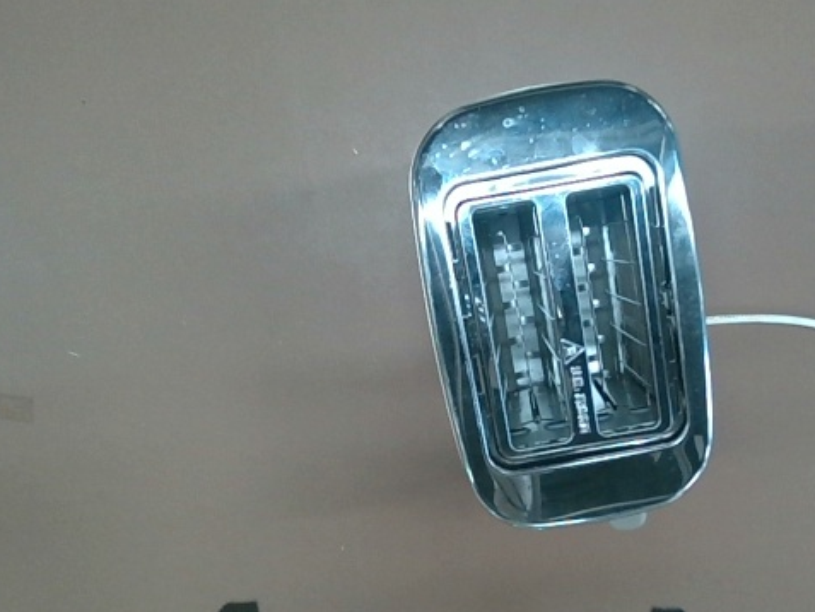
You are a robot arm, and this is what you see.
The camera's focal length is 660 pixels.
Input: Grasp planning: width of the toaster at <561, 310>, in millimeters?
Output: 154
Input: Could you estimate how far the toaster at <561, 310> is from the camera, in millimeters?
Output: 375
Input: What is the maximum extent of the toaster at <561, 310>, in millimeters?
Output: 247
